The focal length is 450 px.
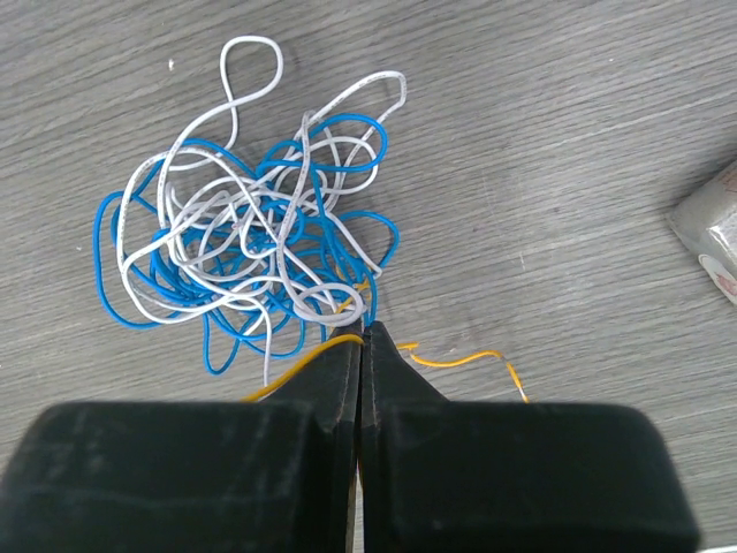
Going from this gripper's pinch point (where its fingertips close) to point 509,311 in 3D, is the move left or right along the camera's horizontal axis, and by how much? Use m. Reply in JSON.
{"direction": "right", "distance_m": 0.064}

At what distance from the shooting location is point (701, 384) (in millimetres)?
203

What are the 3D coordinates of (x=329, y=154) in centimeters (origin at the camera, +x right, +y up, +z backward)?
(-1.6, 4.9, -18.2)

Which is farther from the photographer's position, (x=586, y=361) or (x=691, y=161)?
(x=586, y=361)

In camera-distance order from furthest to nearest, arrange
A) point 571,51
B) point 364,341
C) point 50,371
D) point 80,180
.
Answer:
point 50,371 > point 80,180 > point 571,51 > point 364,341

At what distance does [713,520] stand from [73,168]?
0.346m

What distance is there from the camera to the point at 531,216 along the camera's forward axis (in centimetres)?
18.5

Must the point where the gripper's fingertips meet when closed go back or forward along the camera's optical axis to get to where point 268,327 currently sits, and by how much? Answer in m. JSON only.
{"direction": "forward", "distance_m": 0.034}

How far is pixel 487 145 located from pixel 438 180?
2.3cm

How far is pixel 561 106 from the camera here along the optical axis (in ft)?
0.562

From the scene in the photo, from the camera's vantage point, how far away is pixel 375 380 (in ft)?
0.304

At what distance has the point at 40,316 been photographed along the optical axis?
21.4 centimetres

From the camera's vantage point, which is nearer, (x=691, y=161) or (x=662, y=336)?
(x=691, y=161)

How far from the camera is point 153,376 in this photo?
0.220 meters

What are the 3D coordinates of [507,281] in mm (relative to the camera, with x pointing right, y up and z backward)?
(59, -2, -194)

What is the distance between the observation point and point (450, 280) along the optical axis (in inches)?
7.70

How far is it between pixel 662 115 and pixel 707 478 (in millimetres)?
176

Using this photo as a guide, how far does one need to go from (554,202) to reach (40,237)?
0.737ft

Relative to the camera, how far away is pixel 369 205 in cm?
18.8

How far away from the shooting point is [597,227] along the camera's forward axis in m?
0.184

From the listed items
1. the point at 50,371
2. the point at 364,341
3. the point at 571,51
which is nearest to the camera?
the point at 364,341

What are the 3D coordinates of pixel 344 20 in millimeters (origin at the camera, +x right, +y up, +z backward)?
(-9, 95, -167)

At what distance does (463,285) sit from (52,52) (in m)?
0.191

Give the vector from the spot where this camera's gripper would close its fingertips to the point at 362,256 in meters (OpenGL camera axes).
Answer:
(-0.001, 0.026, -0.037)

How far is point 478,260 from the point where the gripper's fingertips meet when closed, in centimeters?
6.9

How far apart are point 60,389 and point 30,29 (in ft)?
0.539

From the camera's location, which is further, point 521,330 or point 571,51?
point 521,330
